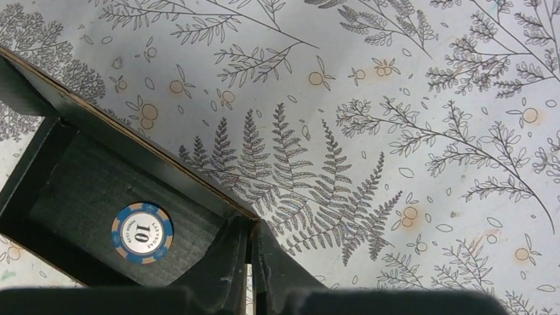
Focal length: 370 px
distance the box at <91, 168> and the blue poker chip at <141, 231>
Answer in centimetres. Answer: They're about 5.4 centimeters apart.
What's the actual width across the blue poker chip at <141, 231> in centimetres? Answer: 4.1 centimeters or so.
